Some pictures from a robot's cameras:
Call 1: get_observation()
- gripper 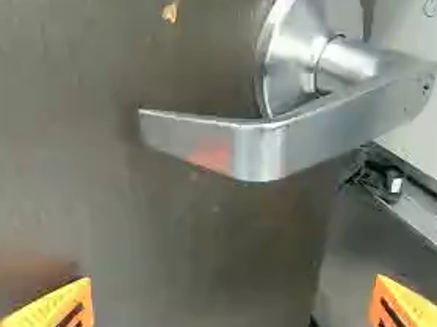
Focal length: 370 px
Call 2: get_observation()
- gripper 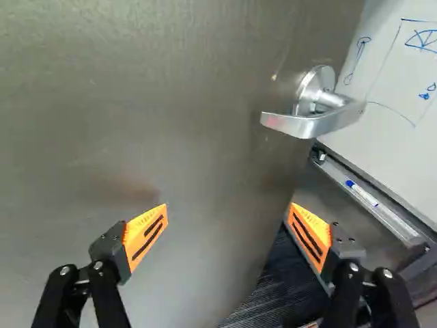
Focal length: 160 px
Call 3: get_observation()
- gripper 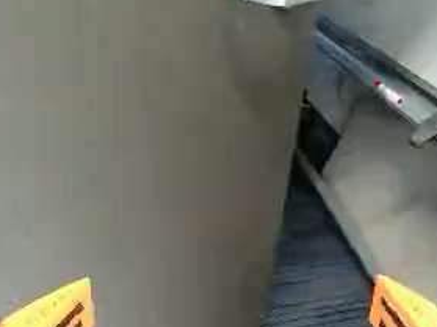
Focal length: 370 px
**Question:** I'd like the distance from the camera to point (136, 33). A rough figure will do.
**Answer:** 14 inches

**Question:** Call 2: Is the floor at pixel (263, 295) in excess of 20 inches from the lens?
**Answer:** yes

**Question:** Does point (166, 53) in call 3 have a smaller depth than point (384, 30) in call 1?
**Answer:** yes

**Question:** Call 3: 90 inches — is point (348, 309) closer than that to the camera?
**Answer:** yes

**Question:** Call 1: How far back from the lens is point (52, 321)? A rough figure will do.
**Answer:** 6 inches

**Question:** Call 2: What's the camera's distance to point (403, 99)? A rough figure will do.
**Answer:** 17 inches

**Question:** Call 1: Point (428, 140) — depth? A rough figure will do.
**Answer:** 25 inches

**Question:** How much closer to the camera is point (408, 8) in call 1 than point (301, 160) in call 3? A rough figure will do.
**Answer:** 47 inches

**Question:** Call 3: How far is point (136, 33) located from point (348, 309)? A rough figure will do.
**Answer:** 46 inches

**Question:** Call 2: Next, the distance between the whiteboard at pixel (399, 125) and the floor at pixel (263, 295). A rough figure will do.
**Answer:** 38 inches

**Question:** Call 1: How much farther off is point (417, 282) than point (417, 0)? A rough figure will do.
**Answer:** 8 inches

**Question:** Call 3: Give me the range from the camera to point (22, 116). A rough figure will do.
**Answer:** 12 inches

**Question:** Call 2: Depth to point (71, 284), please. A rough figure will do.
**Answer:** 4 inches

